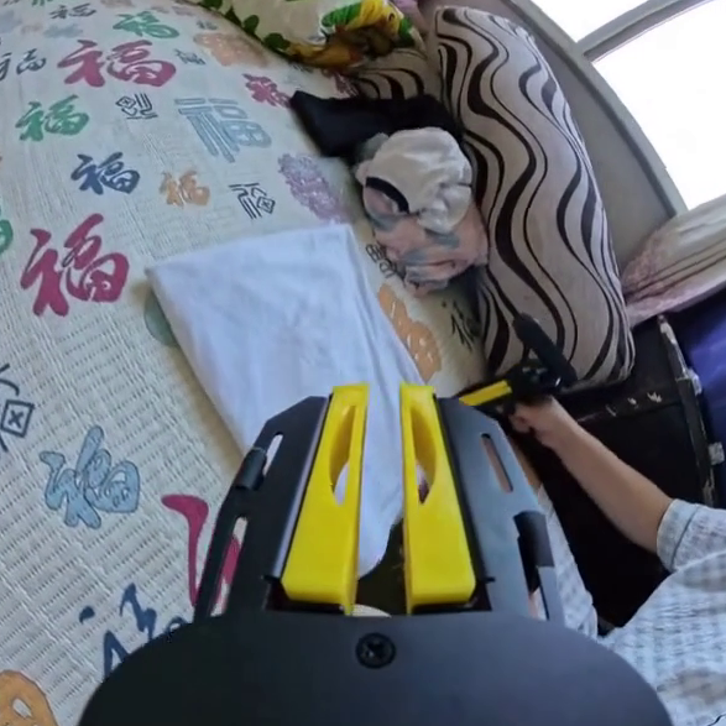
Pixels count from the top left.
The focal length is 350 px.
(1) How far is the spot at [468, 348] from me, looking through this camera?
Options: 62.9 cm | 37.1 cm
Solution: 62.9 cm
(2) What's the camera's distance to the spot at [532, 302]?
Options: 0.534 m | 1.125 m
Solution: 0.534 m
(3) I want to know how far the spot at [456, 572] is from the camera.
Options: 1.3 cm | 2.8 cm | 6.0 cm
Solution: 6.0 cm
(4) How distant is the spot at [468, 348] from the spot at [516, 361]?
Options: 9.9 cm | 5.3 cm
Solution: 9.9 cm
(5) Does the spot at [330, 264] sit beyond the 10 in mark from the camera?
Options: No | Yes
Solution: Yes
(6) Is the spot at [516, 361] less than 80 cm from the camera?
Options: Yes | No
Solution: Yes
